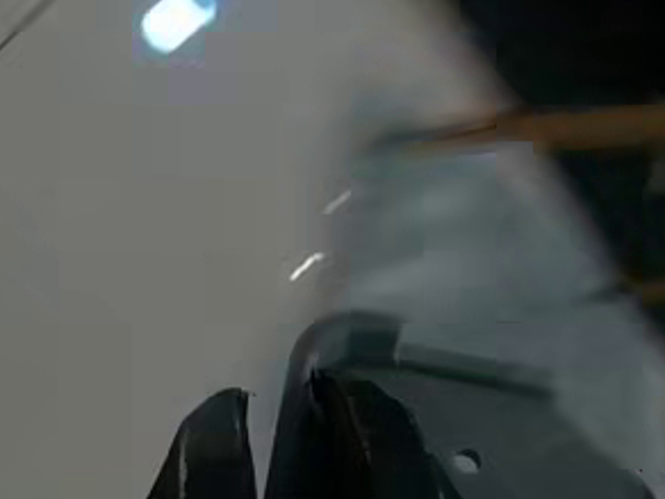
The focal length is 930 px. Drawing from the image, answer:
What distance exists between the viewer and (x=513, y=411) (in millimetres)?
132

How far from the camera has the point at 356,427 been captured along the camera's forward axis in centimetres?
9.3

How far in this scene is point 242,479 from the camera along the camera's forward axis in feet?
0.28

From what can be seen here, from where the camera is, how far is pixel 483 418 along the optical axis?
129mm

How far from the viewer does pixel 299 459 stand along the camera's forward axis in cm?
10.3
